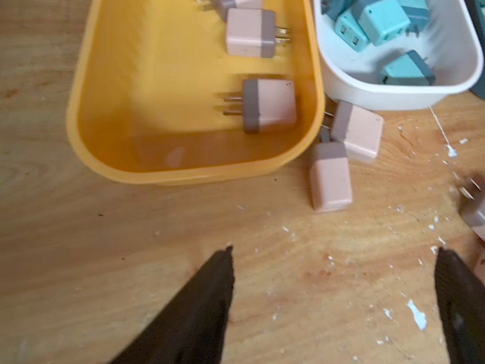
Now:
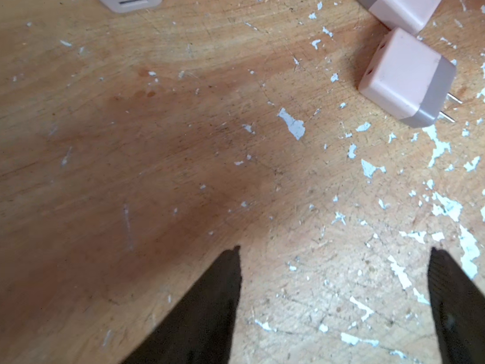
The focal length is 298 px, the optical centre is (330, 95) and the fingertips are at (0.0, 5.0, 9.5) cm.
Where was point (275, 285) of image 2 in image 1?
out of view
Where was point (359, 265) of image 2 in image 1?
out of view
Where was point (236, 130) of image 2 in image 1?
[379, 313]
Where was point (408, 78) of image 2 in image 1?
out of view
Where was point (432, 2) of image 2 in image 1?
out of view
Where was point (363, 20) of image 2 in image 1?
[467, 234]
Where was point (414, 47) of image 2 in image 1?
out of view
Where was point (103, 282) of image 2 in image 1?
out of view
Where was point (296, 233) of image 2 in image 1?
out of view
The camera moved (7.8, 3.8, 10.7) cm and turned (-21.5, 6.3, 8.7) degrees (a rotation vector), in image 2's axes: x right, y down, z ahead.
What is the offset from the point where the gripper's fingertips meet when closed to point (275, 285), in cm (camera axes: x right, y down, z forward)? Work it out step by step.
Match in image 1: out of view, so can't triangulate
Estimated depth ≈ 15.8 cm
Right of the camera ≈ -2.9 cm
Down from the camera ≈ 9.5 cm
Offset = (right, down, depth) − fingertips = (-2.9, 9.5, 15.8) − (0.0, 5.0, 9.5) = (-2.9, 4.5, 6.3) cm
Between the fingers? no
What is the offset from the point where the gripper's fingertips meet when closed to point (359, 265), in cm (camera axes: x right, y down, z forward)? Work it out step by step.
Match in image 1: out of view, so can't triangulate
Estimated depth ≈ 17.2 cm
Right of the camera ≈ 1.7 cm
Down from the camera ≈ 9.2 cm
Offset = (right, down, depth) − fingertips = (1.7, 9.2, 17.2) − (0.0, 5.0, 9.5) = (1.7, 4.2, 7.7) cm
Between the fingers? no
